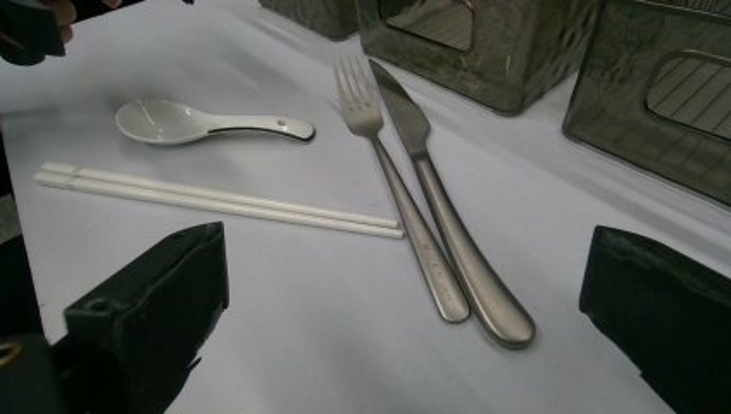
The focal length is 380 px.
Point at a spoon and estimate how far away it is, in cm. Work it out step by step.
Position in the image: (159, 121)
Edges: (116, 122), (304, 122)
Apparent span = 304 - 116 = 188 px
Actual span ≈ 12.5 cm
Distance from the camera = focal length × actual span / apparent span = 380 × 12.5 / 188 = 25.3 cm
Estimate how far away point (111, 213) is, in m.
0.222
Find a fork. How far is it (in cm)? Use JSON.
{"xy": [359, 104], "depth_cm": 26.0}
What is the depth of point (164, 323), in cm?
6.1
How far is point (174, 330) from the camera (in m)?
0.065
